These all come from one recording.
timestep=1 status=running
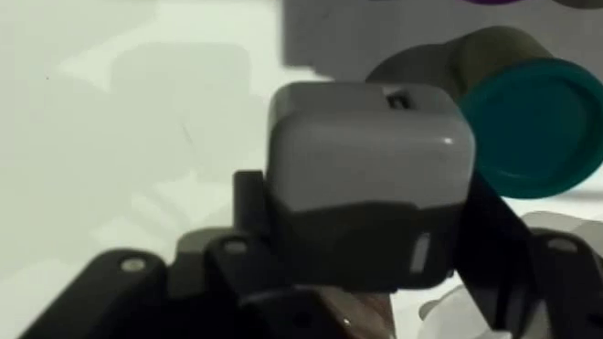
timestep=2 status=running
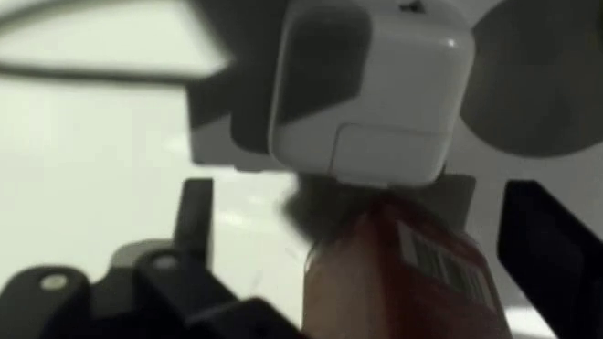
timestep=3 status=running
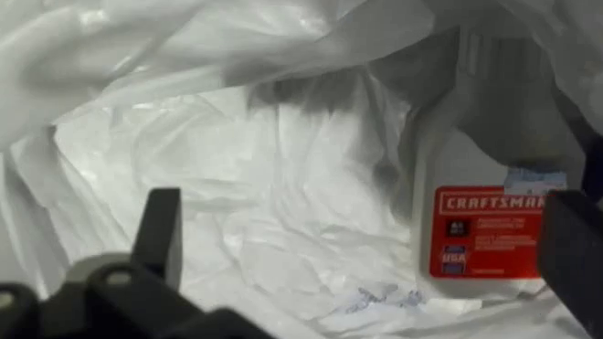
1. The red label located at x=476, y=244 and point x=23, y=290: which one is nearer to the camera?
point x=23, y=290
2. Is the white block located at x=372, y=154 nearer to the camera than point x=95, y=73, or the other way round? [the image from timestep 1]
the white block located at x=372, y=154
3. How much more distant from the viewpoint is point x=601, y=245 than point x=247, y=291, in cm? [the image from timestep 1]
21.1 cm
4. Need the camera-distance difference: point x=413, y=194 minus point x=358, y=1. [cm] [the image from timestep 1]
-10.6 cm
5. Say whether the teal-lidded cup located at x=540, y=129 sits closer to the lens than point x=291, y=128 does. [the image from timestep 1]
nope
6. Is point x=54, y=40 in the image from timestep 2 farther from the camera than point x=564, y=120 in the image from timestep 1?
nope
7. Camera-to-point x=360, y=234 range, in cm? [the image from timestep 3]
29.7 cm
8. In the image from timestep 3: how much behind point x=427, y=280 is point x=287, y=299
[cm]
4.3 cm
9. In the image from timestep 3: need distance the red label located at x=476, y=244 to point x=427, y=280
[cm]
2.6 cm
